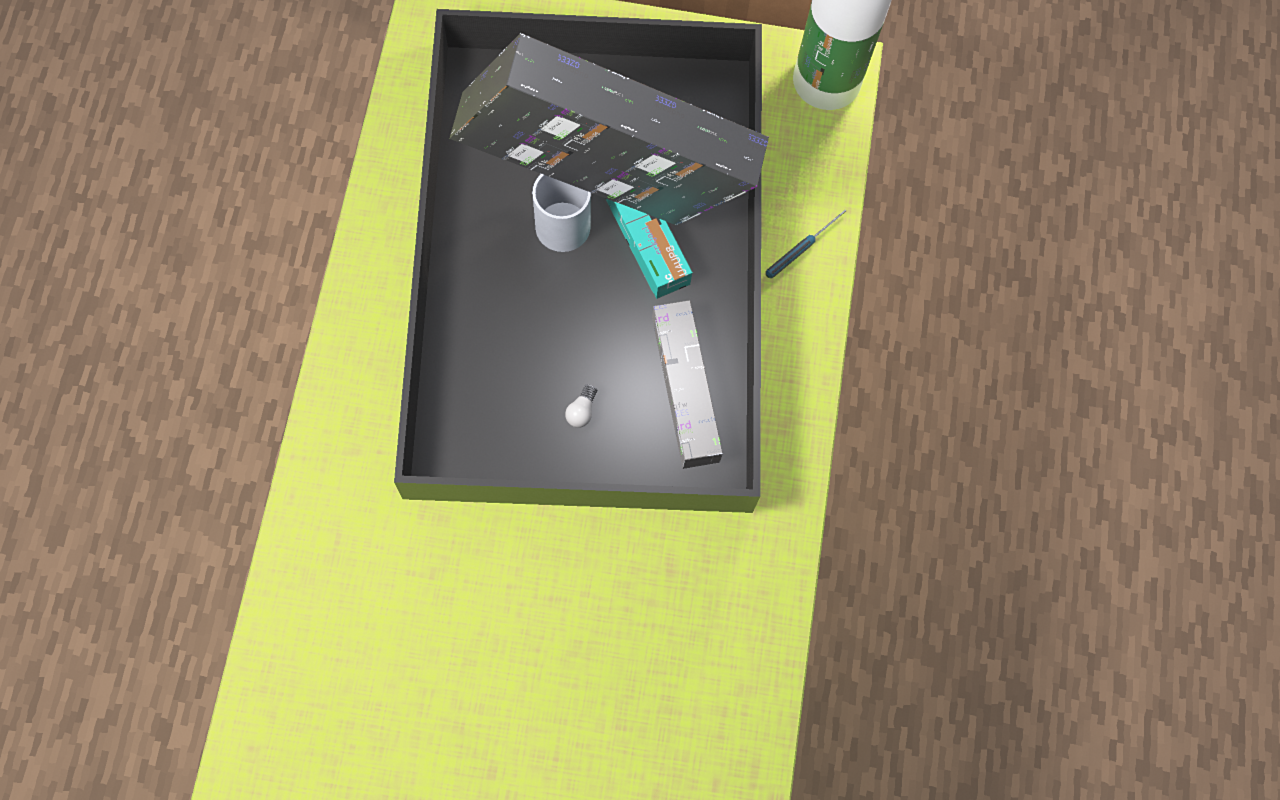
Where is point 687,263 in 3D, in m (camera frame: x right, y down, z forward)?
(0.056, -0.161, 1.648)

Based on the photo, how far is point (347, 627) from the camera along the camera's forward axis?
5.051 ft

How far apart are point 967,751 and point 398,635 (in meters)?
1.032

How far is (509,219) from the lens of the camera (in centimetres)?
170.0

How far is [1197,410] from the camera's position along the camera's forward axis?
2.351 metres

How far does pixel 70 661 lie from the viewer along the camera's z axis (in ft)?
7.068

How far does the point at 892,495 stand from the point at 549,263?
860 mm

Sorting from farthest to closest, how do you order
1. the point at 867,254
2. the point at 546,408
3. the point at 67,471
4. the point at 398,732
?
1. the point at 867,254
2. the point at 67,471
3. the point at 546,408
4. the point at 398,732

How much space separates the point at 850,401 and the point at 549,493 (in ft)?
3.015

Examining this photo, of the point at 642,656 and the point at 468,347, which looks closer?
the point at 642,656

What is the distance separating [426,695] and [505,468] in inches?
10.56

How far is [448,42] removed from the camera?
1.762 metres

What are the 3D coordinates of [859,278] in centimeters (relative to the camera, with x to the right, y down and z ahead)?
(37.9, -21.0, 240.6)

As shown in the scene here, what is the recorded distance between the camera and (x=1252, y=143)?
8.261 ft

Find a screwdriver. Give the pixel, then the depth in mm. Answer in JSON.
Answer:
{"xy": [796, 251], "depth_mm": 1689}

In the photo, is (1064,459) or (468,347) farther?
(1064,459)

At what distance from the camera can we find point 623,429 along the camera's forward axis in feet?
5.315

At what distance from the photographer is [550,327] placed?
65.23 inches
